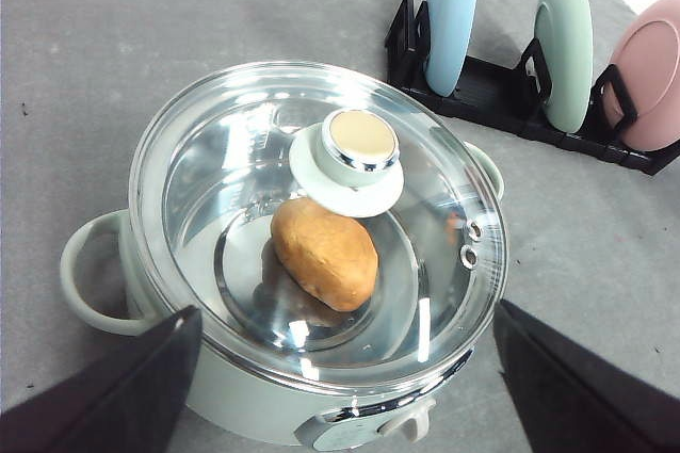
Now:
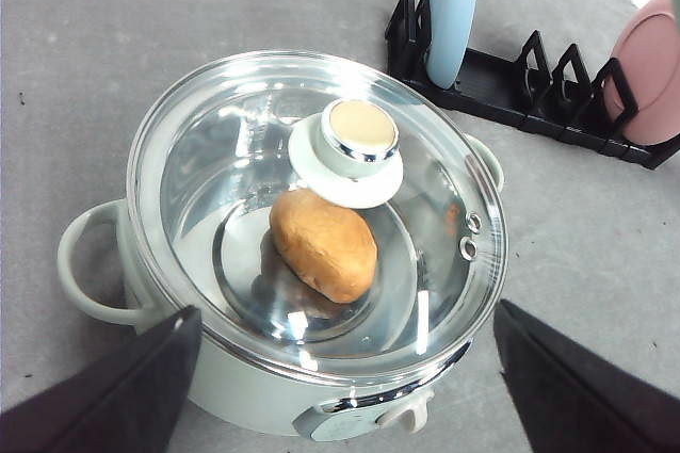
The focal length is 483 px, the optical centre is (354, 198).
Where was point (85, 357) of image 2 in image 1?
[87, 367]
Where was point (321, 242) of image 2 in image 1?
[322, 251]
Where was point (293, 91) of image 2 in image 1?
[294, 100]
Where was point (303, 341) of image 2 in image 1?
[304, 349]
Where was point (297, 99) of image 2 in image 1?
[298, 109]
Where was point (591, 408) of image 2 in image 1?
on the gripper
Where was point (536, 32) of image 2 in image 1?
[535, 40]
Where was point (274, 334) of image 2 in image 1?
[275, 343]
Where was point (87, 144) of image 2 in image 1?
[89, 154]
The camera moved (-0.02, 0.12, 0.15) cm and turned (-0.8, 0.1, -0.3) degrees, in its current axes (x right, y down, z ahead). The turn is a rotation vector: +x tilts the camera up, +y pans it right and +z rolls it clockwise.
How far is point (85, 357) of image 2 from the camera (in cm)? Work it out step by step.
Match in image 1: (87, 367)
Lens distortion: small
Without the rotation = (87, 367) rotated by (0.8, -0.1, 0.3) degrees = (86, 358)
Disparity in x = 86 - 85 = 1 px, too small to triangulate
Estimated depth ~ 34.1 cm
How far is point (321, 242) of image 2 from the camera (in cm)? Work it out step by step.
Match in image 1: (322, 251)
Lens distortion: small
Without the rotation = (322, 251) rotated by (0.8, -0.1, 0.3) degrees = (321, 244)
Disparity in y = 244 - 242 = 2 px, too small to triangulate
Estimated depth ~ 33.3 cm
